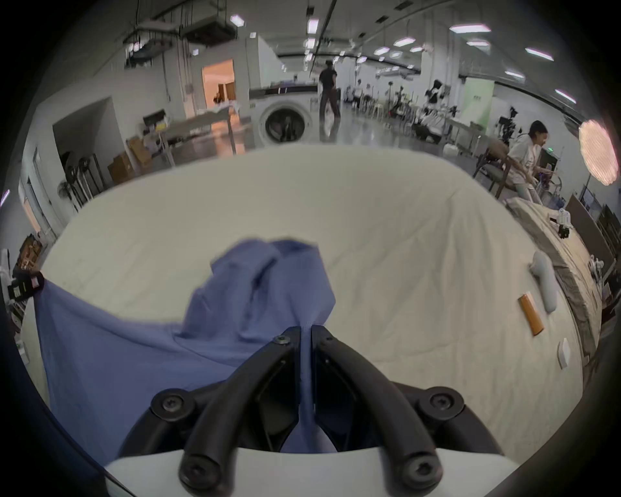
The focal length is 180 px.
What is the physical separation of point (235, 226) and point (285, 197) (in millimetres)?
100

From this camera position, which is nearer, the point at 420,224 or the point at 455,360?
the point at 455,360

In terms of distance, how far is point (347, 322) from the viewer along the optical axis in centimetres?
15.9

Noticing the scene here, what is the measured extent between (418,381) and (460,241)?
0.221 meters

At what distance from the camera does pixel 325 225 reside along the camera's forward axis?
0.250 metres

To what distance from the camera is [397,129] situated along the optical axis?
385.9 centimetres

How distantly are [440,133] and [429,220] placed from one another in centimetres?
452.0

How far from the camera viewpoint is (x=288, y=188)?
325mm

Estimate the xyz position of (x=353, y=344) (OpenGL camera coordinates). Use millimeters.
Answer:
(37, -84, -145)

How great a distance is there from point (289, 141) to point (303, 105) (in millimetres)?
407

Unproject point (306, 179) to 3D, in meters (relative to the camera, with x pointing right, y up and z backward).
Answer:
(-0.008, 0.138, -0.348)

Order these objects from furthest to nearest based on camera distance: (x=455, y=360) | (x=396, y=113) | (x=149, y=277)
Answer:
(x=396, y=113), (x=149, y=277), (x=455, y=360)

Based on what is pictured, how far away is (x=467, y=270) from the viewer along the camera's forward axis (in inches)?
7.50

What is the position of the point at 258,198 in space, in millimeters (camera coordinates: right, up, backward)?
(-91, 88, -304)

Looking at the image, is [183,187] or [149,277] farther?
[183,187]

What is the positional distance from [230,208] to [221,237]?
69 mm

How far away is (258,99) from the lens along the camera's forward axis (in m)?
1.140

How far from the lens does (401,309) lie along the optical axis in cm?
16.5

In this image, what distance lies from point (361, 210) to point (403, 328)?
0.184 metres

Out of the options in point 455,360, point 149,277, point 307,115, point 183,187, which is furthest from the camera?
point 307,115

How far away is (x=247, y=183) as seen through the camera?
34.9 centimetres

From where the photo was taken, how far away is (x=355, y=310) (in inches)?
6.59

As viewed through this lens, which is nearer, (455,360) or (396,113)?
(455,360)
